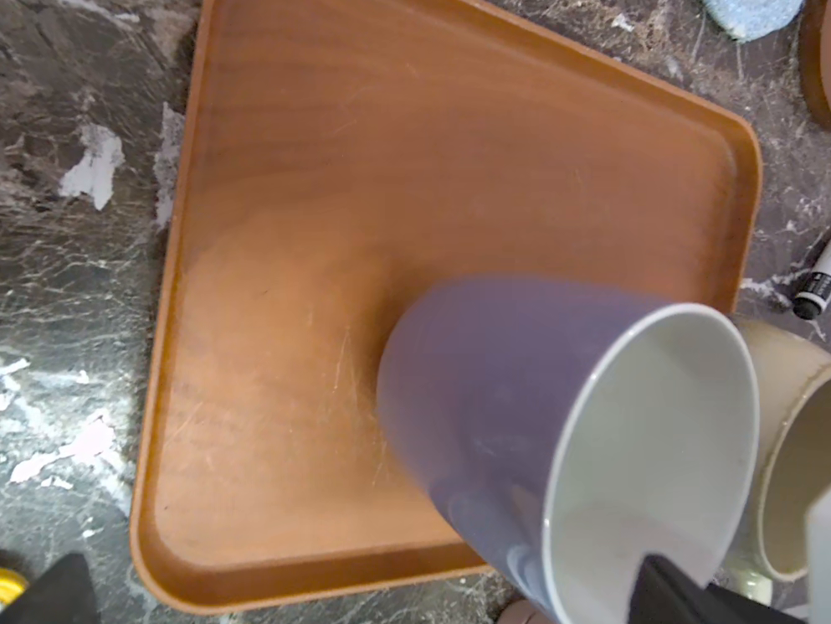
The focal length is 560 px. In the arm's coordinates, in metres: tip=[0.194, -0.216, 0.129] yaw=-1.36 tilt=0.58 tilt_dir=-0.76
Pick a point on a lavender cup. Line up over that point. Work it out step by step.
Lavender cup: at (514, 427)
Spot straight below the gripper: (200, 374)
Offset right in the image ≈ 0.054 m
Offset up in the image ≈ 0.006 m, ignoring height (the point only appears below the landing spot because of the viewpoint)
Image right, in the arm's axes = (cos(yaw), sin(yaw)) = (cos(-1.36), sin(-1.36)) = (0.209, -0.978)
Image up, in the arm's axes = (-sin(yaw), cos(yaw)) = (0.978, 0.209)
Move = offset right * image right + offset up * image up = 0.054 * (0.209, -0.978) + 0.006 * (0.978, 0.209) = (0.017, -0.052) m
Goal = tip + move = (0.194, -0.216) + (0.017, -0.052) = (0.211, -0.268) m
Distance to move = sqrt(0.017^2 + (-0.052)^2) = 0.055 m
Lined up to begin with (within 0.02 m)? 0.055 >= 0.02, so no
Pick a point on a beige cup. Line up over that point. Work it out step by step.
Beige cup: at (811, 444)
Spot straight below the gripper: (200, 374)
Offset right in the image ≈ 0.248 m
Offset up in the image ≈ -0.049 m
Image right, in the arm's axes = (cos(yaw), sin(yaw)) = (cos(-1.36), sin(-1.36)) = (0.209, -0.978)
Image up, in the arm's axes = (-sin(yaw), cos(yaw)) = (0.978, 0.209)
Move = offset right * image right + offset up * image up = 0.248 * (0.209, -0.978) + (-0.049) * (0.978, 0.209) = (0.004, -0.253) m
Goal = tip + move = (0.194, -0.216) + (0.004, -0.253) = (0.198, -0.469) m
Distance to move = sqrt(0.004^2 + (-0.253)^2) = 0.253 m
Lined up to begin with (within 0.02 m)? 0.253 >= 0.02, so no
